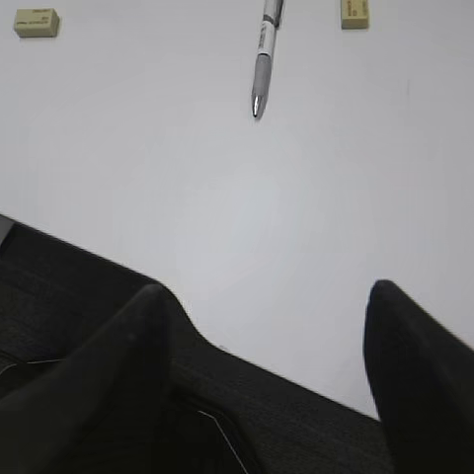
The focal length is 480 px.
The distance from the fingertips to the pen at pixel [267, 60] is 0.303 meters.
